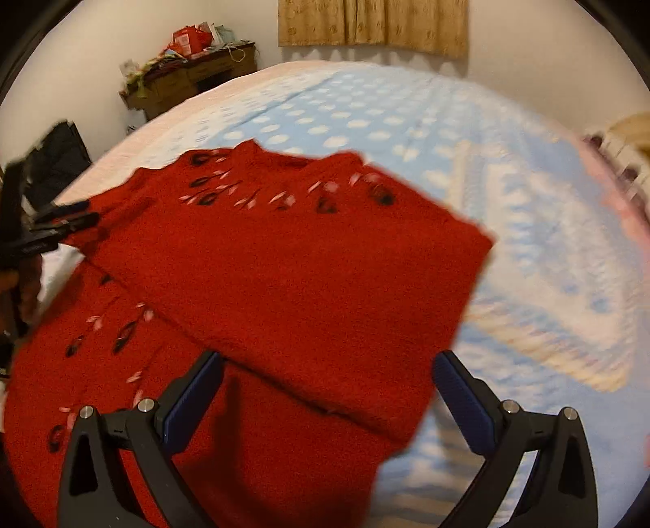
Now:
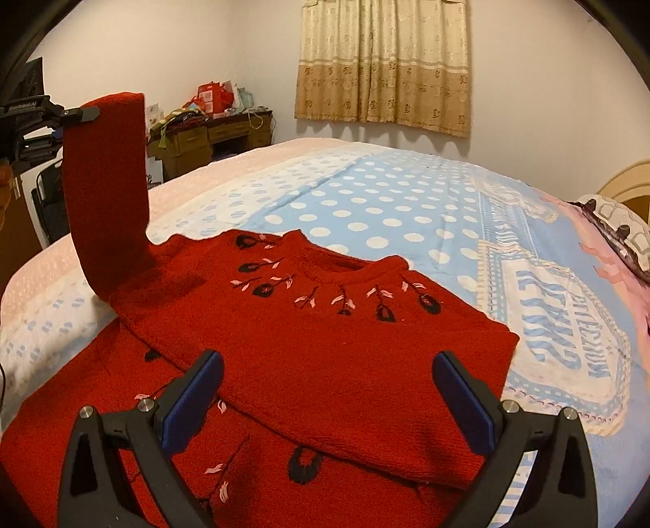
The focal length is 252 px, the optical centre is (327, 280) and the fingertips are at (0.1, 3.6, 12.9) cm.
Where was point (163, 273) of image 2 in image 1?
[121, 204]
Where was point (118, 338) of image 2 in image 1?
[82, 272]
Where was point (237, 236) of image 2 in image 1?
[192, 155]
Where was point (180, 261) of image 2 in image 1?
[138, 191]
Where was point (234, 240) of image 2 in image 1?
[189, 160]
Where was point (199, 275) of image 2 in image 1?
[151, 198]
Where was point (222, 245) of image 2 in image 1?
[178, 167]
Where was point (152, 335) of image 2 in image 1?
[104, 261]
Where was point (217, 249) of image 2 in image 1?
[173, 172]
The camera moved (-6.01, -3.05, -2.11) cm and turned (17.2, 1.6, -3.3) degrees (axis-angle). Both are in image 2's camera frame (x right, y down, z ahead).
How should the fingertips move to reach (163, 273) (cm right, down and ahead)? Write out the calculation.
In image 1: (121, 204)
Lens distortion: too large to triangulate
Estimated depth ≈ 26.0 cm
Right of the camera ≈ -20.1 cm
Down from the camera ≈ -0.8 cm
Offset = (right, down, depth) - fingertips = (-20.1, -0.8, 26.0) - (0.1, 3.6, 12.9) = (-20.2, -4.4, 13.1) cm
Between the fingers? no
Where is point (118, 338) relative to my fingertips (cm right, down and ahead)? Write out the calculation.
In image 1: (82, 272)
Lens distortion: too large to triangulate
Estimated depth ≈ 18.3 cm
Right of the camera ≈ -21.1 cm
Down from the camera ≈ 5.9 cm
Offset = (right, down, depth) - fingertips = (-21.1, 5.9, 18.3) - (0.1, 3.6, 12.9) = (-21.2, 2.3, 5.4) cm
Between the fingers? no
